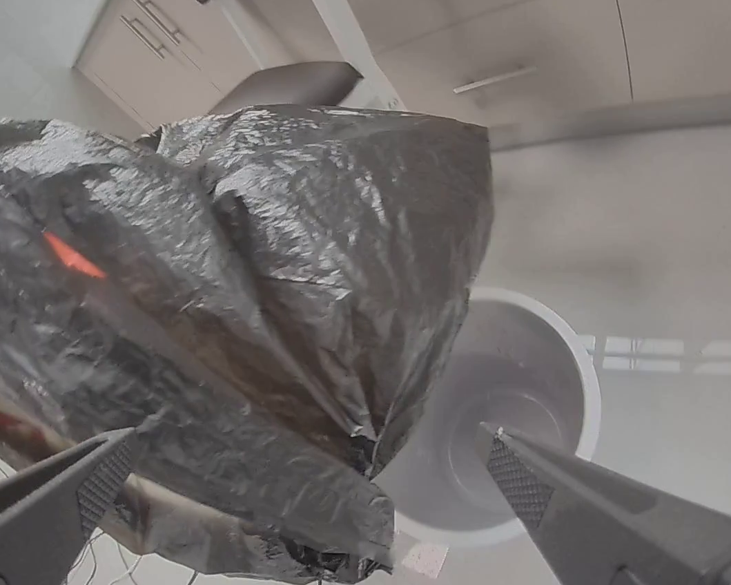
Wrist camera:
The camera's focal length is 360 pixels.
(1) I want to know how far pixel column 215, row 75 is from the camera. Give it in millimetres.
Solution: I'd say 692 millimetres.
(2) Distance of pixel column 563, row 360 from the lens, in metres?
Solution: Maybe 0.318 metres.
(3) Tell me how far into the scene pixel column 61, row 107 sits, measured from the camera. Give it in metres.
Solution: Estimated at 0.710 metres.
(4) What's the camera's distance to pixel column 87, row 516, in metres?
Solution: About 0.057 metres from the camera.
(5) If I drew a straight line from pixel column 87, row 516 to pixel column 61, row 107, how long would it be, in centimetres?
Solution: Somewhere around 118.9 centimetres.
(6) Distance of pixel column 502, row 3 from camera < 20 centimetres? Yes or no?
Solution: no
